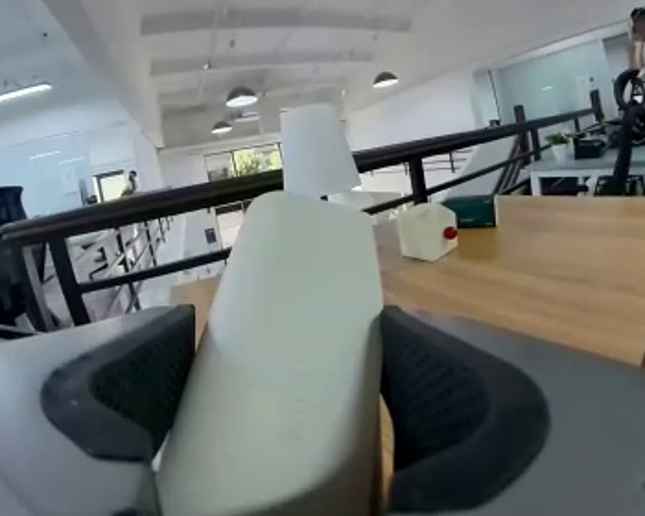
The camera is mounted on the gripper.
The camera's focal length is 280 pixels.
the point at (x=152, y=17) or the block at (x=277, y=358) nearer to camera the block at (x=277, y=358)
What's the z-distance of the point at (x=266, y=43) from the camera? 4.14 metres
What's nearer the camera in this picture, the point at (x=303, y=139) or the point at (x=373, y=310)? the point at (x=373, y=310)
Distance of the point at (x=258, y=45) from the lens? 4.12 metres
What's the camera depth reading for the point at (x=222, y=67)? 4.23 metres
So how far away from us is the point at (x=170, y=48) in this picture? 3.45 metres
Kindly provide the distance between the point at (x=222, y=67) and the block at (x=277, y=358). 5.81 metres
